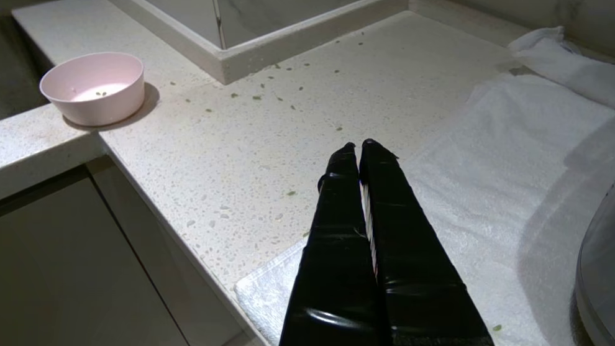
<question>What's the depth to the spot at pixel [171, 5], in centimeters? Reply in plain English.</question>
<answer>Seen from the camera, the spot at pixel [171, 5] lies at a depth of 63.4 cm.</answer>
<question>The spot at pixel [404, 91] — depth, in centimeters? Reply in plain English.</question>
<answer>The spot at pixel [404, 91] lies at roughly 56.3 cm from the camera.</answer>
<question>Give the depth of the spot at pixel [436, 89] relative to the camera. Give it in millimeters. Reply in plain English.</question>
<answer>In this image, the depth of the spot at pixel [436, 89] is roughly 563 mm.</answer>
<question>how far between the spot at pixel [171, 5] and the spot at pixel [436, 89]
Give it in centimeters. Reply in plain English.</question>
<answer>Taking depth into account, the spot at pixel [171, 5] and the spot at pixel [436, 89] are 42.7 cm apart.</answer>
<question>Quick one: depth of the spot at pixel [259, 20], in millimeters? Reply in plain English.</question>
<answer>The range from the camera to the spot at pixel [259, 20] is 586 mm.</answer>
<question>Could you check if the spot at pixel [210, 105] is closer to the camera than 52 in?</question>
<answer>Yes.</answer>
